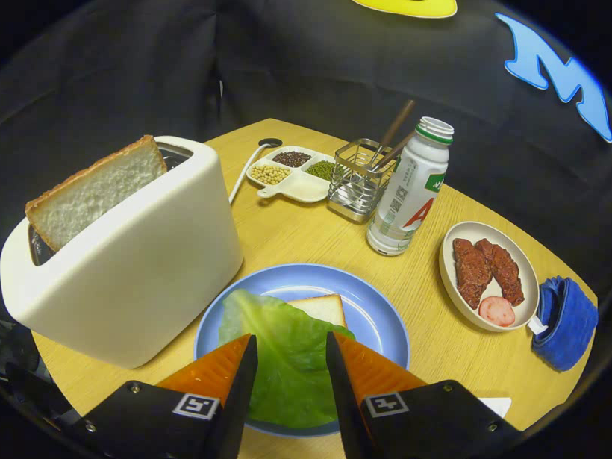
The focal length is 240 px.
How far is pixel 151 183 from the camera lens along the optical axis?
138mm

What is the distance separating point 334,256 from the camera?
0.299m

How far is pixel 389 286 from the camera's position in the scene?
0.886ft

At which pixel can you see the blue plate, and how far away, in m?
(381, 314), 0.220 m

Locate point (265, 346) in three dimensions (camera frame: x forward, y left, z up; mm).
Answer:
(147, 27, -93)

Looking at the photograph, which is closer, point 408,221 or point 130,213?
point 130,213

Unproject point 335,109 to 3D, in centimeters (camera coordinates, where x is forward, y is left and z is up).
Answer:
(54.1, -7.9, 35.3)

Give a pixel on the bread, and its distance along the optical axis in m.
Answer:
(321, 308), 0.221 m

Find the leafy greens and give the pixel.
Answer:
(285, 357)

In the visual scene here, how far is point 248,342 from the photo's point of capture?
0.122 m

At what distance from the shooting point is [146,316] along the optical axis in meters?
0.158

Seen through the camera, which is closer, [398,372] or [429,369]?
[398,372]

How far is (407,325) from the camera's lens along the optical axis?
9.20 inches

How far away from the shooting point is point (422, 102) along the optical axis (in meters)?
0.415

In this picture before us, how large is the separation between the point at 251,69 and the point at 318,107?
0.267 m

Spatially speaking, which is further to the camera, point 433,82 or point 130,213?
point 433,82

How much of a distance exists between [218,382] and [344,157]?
319mm

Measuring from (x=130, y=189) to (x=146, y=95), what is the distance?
0.652 metres

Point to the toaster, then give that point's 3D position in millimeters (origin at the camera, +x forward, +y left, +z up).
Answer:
(138, 269), at (138, 118, -32)

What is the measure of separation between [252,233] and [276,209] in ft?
0.200

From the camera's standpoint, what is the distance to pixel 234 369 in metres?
0.092
